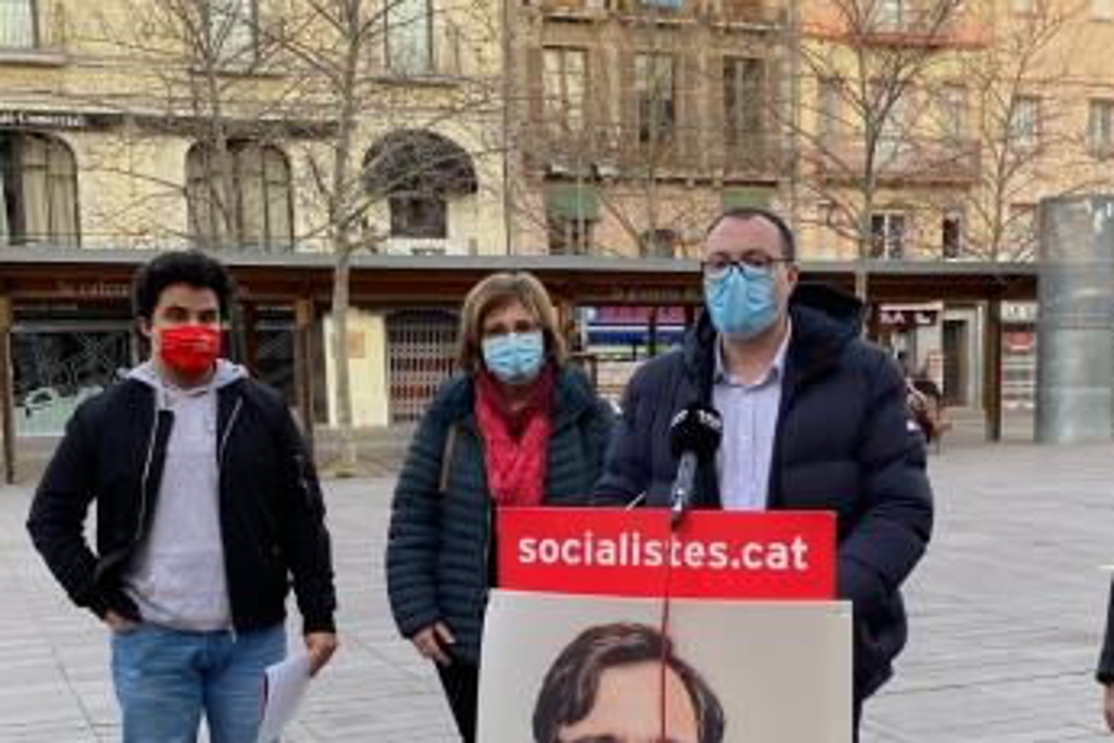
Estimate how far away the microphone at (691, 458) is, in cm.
340.0
